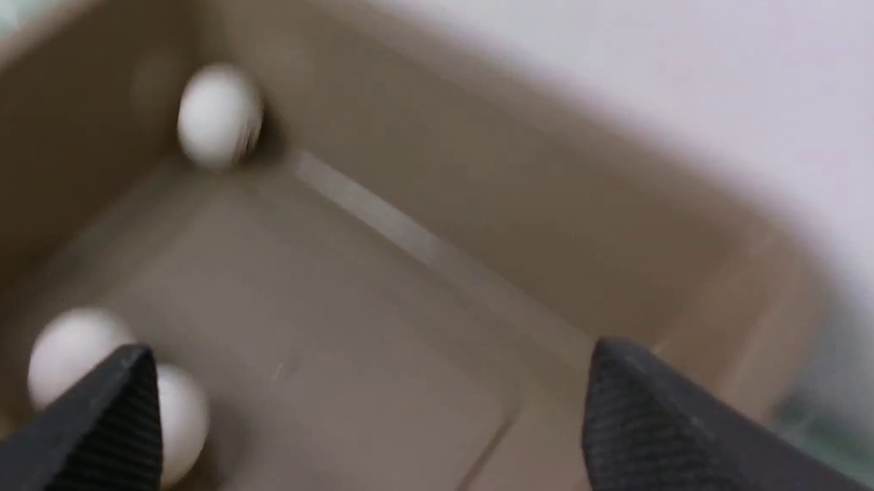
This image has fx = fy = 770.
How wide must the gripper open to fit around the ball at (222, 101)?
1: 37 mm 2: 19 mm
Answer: 1
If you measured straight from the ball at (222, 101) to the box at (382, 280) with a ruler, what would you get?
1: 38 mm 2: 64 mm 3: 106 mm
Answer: 3
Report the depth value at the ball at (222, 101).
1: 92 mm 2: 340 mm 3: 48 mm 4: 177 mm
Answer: 2
